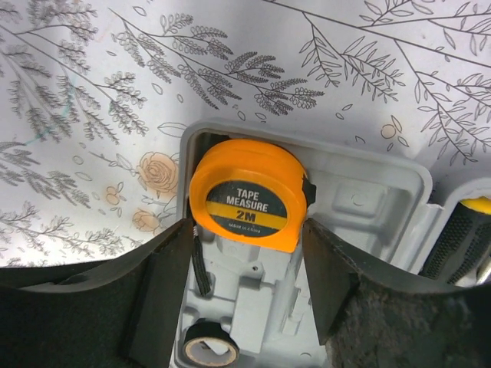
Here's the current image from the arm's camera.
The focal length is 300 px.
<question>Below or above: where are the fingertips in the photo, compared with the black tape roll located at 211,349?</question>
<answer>above</answer>
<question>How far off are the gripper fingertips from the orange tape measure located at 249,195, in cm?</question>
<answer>1.8 cm</answer>
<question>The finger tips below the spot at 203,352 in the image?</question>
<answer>no</answer>
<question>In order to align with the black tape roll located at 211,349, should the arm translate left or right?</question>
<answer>left</answer>
